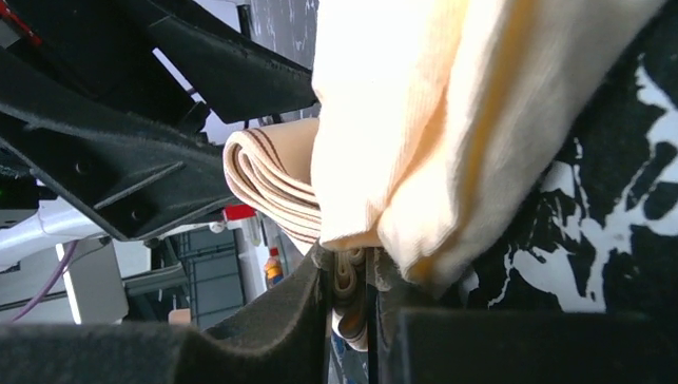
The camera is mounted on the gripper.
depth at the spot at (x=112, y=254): 115 cm
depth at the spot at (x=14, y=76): 17 cm
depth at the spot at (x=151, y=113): 22 cm
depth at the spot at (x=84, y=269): 103 cm
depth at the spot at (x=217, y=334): 7 cm
